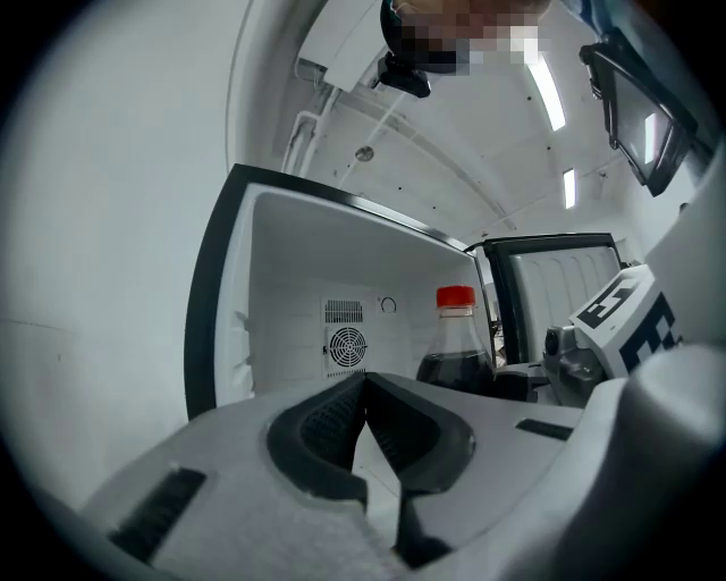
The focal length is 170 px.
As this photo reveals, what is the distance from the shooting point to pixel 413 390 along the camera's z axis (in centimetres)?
8.2

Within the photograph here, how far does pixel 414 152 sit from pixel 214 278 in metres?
2.613

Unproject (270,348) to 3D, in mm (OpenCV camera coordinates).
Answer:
(-160, 102, 270)

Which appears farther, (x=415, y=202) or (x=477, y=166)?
(x=415, y=202)

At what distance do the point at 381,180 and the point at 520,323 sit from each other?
2.711 m

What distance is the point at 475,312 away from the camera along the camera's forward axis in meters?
0.285

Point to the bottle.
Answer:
(456,346)

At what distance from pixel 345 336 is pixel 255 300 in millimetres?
187

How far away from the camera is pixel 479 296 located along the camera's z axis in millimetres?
285

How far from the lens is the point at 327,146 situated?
5.747 feet

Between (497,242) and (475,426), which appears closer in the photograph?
(475,426)

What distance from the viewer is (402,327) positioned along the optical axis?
0.432 metres

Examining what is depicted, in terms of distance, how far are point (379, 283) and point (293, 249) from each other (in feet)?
0.728

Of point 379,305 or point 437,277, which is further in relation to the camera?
point 379,305

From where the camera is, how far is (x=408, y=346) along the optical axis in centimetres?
41.9

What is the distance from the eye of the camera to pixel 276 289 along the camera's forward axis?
0.298 metres

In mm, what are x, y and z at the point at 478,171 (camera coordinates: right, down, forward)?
(1701, -1745, 1939)

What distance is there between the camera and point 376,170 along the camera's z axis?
2.145 meters
